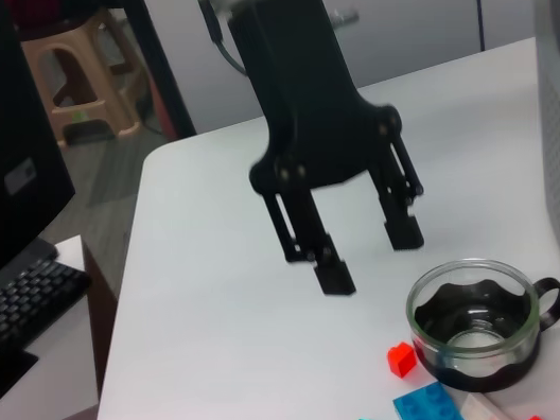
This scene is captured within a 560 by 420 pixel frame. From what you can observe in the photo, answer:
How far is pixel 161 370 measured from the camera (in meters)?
0.47

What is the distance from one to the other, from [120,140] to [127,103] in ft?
0.51

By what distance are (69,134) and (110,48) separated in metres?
0.43

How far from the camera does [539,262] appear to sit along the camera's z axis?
450 millimetres

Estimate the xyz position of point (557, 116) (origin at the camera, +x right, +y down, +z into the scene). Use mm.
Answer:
(160, -54, 373)

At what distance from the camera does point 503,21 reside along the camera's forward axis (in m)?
0.80

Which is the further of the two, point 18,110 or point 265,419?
point 18,110

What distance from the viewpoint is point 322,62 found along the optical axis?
0.33 m

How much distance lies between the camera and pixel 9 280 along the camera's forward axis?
93.0 centimetres

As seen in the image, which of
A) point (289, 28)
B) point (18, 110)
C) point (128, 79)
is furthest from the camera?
point (128, 79)

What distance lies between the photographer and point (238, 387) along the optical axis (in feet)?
1.44

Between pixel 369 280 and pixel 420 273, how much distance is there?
38mm

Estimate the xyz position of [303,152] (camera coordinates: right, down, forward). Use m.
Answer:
(0.012, -0.030, 0.327)

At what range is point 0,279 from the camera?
3.033 ft

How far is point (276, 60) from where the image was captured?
0.32 metres

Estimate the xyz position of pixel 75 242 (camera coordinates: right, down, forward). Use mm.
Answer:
(-321, 51, 1016)

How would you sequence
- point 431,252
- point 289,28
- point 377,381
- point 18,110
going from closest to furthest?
point 289,28 < point 377,381 < point 431,252 < point 18,110

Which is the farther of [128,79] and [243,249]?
[128,79]

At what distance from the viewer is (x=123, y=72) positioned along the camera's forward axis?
2.82m

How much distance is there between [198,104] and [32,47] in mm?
1812

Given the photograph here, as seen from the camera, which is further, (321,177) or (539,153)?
(539,153)

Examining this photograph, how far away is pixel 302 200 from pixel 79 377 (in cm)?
53.9

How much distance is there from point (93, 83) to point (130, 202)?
0.60 m
